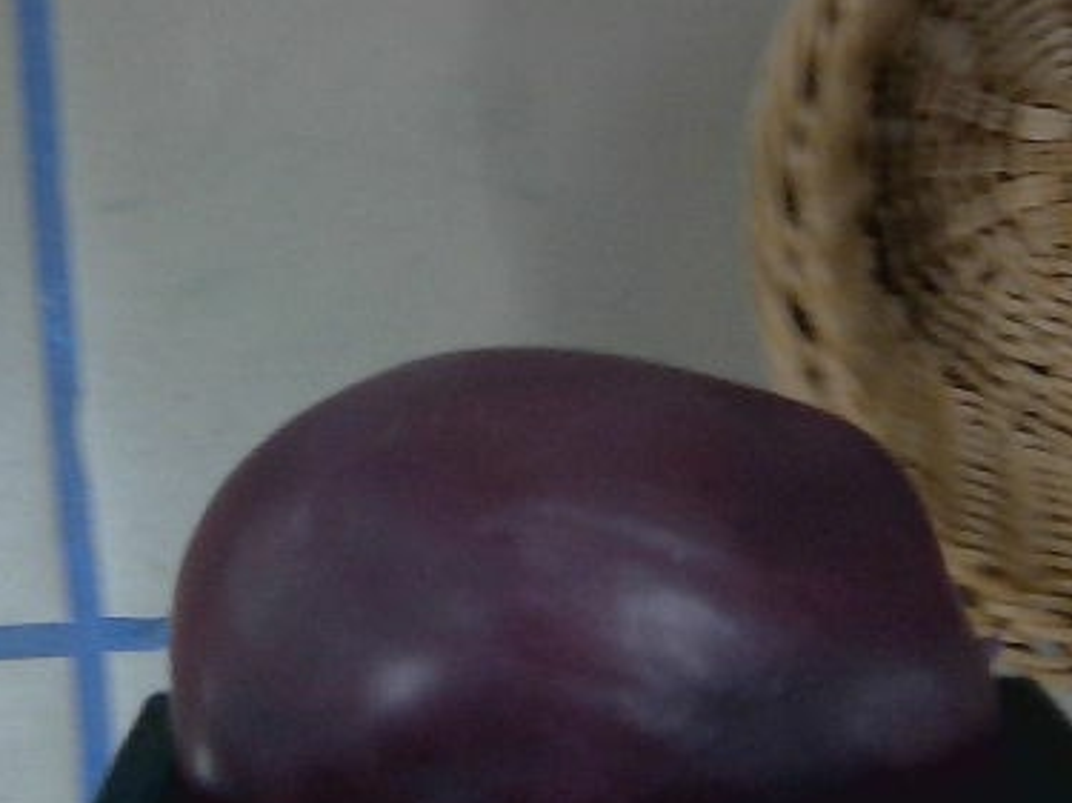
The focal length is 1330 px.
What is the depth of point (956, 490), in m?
0.315
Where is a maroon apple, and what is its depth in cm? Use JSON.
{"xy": [558, 638], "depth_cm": 13.0}
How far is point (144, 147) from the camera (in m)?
0.354
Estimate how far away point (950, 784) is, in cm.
13.5
